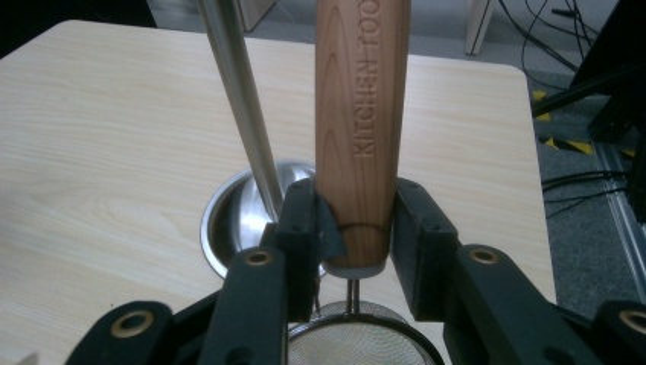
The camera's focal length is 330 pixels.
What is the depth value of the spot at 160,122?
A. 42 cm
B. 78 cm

A. 42 cm

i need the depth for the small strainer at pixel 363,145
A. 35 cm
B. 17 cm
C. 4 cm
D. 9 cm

D. 9 cm

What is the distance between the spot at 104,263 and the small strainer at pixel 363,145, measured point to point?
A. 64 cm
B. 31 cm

B. 31 cm

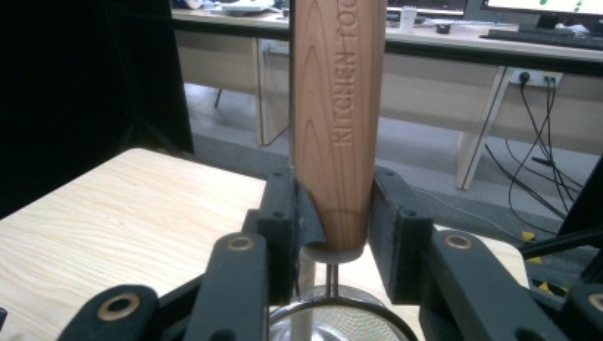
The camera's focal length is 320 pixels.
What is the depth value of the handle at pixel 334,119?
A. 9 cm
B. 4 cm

A. 9 cm

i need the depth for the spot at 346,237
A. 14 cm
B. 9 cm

B. 9 cm

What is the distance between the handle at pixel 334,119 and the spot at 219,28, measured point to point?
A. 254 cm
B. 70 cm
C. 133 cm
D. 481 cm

C. 133 cm

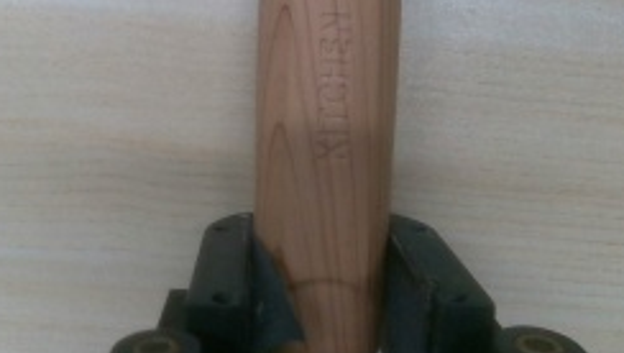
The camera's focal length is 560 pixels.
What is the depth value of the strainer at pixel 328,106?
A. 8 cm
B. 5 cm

A. 8 cm

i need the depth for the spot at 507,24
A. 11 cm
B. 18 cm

A. 11 cm

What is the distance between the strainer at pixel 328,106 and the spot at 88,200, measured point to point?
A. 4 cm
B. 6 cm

B. 6 cm

